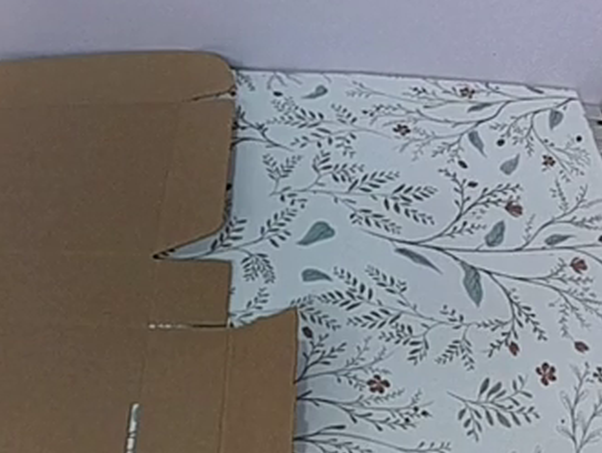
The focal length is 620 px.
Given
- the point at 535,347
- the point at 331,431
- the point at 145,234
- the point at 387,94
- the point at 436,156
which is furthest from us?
the point at 387,94

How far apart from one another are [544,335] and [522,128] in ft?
0.719

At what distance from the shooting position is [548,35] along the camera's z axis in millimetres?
562

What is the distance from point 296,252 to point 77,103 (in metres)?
0.275

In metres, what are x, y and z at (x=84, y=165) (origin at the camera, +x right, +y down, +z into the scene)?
(-0.194, -0.055, 0.535)

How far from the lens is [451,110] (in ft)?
1.926

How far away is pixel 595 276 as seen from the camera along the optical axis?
477 millimetres

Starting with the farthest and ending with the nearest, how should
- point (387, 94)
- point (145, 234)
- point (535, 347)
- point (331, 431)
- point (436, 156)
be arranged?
point (387, 94), point (436, 156), point (145, 234), point (535, 347), point (331, 431)

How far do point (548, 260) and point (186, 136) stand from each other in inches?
13.05

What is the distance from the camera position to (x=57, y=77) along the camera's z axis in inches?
23.13

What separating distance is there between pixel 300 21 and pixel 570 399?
403 mm

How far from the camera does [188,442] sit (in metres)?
0.391

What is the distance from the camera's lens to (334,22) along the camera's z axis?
1.864ft

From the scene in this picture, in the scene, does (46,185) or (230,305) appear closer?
(230,305)

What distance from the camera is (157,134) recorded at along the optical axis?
21.88 inches

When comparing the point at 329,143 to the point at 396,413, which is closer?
the point at 396,413

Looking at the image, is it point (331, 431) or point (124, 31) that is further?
point (124, 31)

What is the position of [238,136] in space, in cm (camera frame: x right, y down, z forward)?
(-5.6, -8.2, 55.7)

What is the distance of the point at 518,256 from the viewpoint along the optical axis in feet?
1.602

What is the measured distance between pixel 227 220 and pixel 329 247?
8.6 centimetres

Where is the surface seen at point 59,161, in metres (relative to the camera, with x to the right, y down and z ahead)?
(-0.220, -0.060, 0.537)

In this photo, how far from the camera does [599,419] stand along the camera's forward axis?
40.6cm

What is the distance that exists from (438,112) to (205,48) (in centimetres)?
23.8
